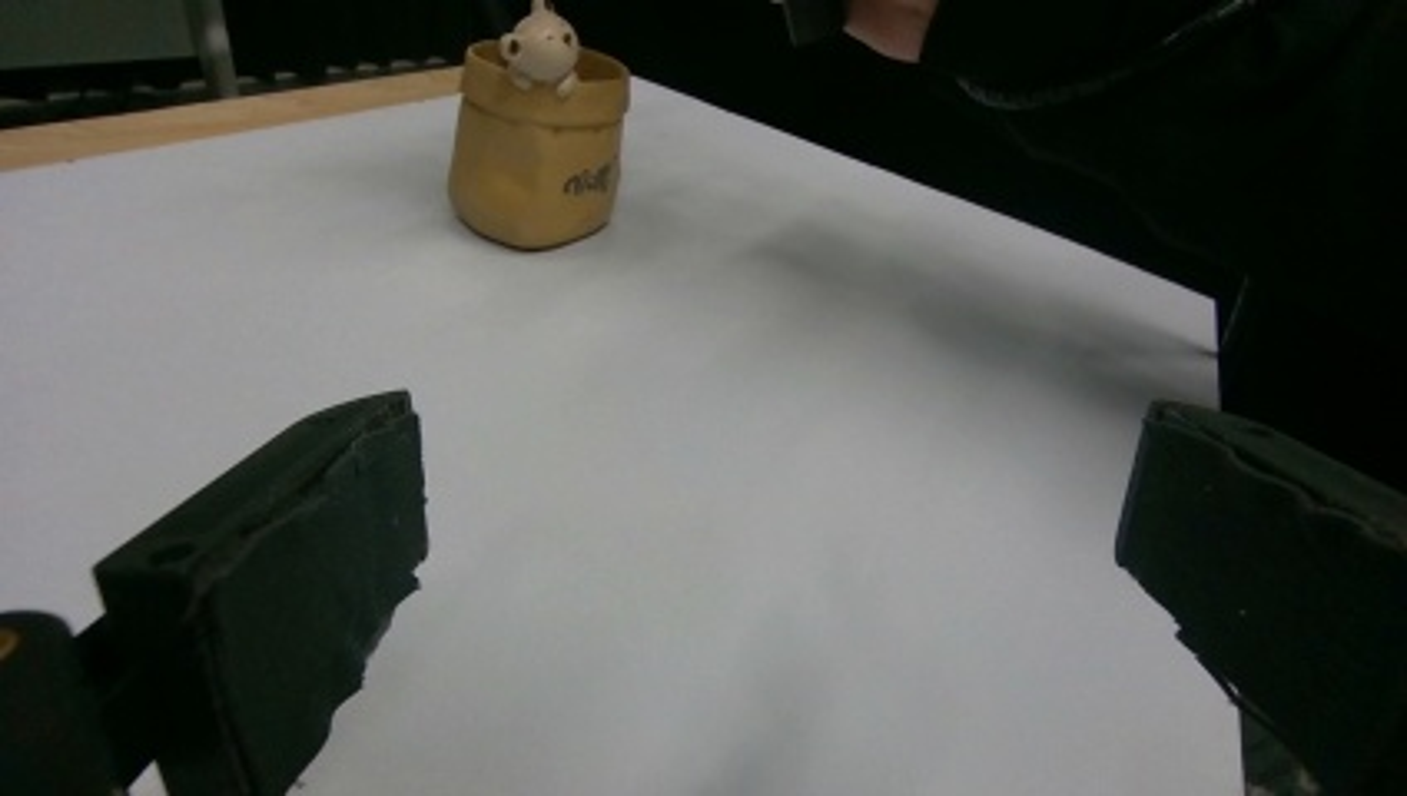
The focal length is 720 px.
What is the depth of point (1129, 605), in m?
0.24
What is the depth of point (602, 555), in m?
0.21
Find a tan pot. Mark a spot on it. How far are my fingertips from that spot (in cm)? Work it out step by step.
Where the fingertips would meet: pixel (765, 446), depth: about 11.4 cm
Tan pot: pixel (535, 170), depth: about 32.2 cm
Ahead = object depth - fingertip depth = 32.2 - 11.4 = 20.8 cm
Right of the fingertips: about -8.5 cm
Down from the fingertips: about -10.9 cm
Straight-line distance = sqrt(ahead^2 + right^2 + down^2) = sqrt(20.8^2 + (-8.5)^2 + (-10.9)^2) = 25.0 cm
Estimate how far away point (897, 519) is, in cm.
24.9
